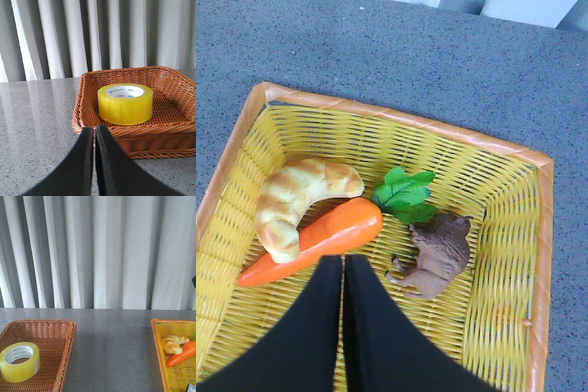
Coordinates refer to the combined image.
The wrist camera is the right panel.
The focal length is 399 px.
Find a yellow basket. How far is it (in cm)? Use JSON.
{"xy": [239, 155], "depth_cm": 33.4}
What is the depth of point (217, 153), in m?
0.407
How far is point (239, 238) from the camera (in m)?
0.355
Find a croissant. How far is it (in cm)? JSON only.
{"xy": [298, 203], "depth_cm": 34.3}
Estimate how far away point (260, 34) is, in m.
0.455
